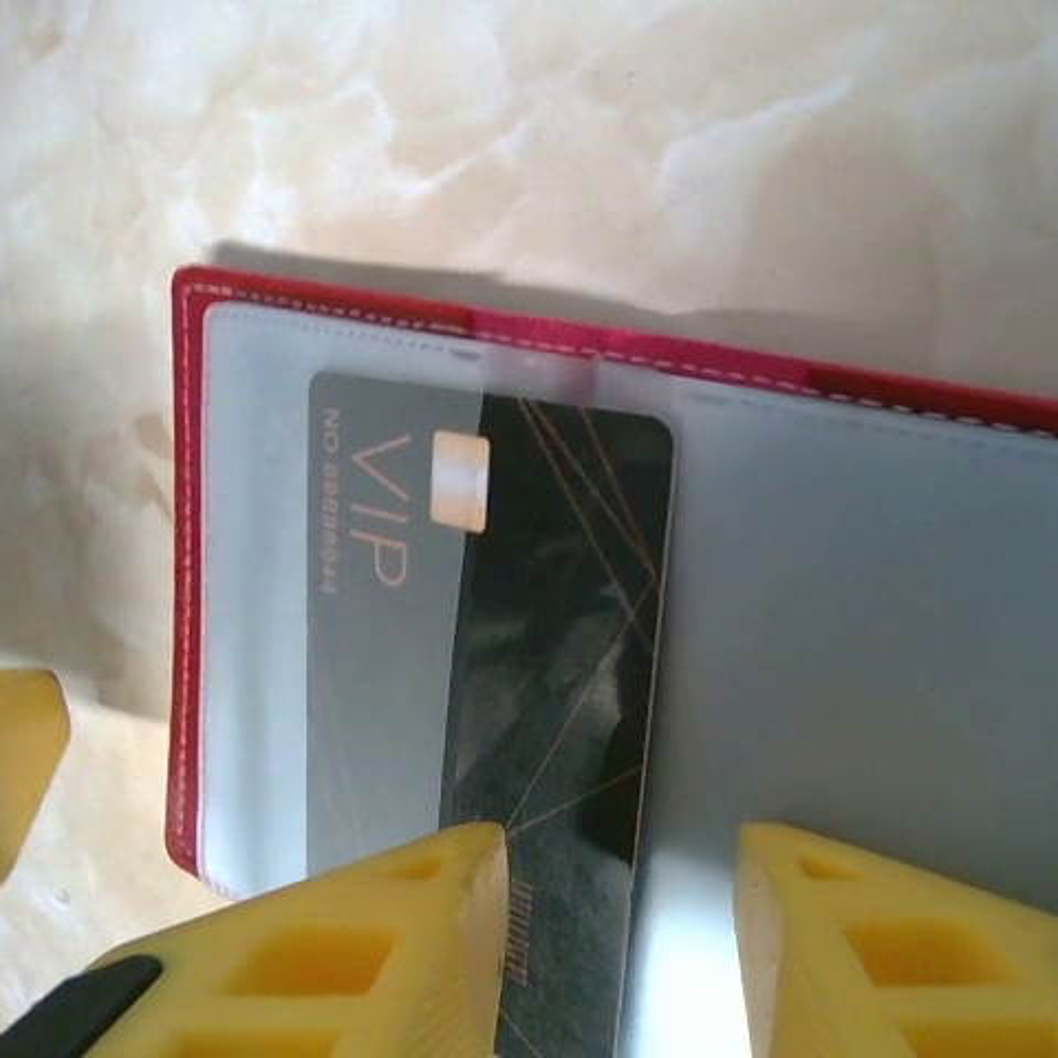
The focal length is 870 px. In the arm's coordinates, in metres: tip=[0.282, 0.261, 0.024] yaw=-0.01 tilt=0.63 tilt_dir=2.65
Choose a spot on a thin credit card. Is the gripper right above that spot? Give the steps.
Thin credit card: at (488, 530)
Spot straight below the gripper: (667, 828)
Gap right in the picture ≈ -0.026 m
Gap up in the picture ≈ 0.033 m
Picture right, in the arm's axes = (cos(yaw), sin(yaw)) = (cos(-0.01), sin(-0.01)) = (1.000, -0.010)
Picture up, in the arm's axes = (-sin(yaw), cos(yaw)) = (0.010, 1.000)
Move = gap right × picture right + gap up × picture up = -0.026 × (1.000, -0.010) + 0.033 × (0.010, 1.000) = (-0.026, 0.033) m
New position = tip + move = (0.282, 0.261) + (-0.026, 0.033) = (0.256, 0.294) m
Length of the move = √((-0.026)² + 0.033²) = 0.042 m
Lined up (within 0.02 m)? 0.042 ≥ 0.02, so no
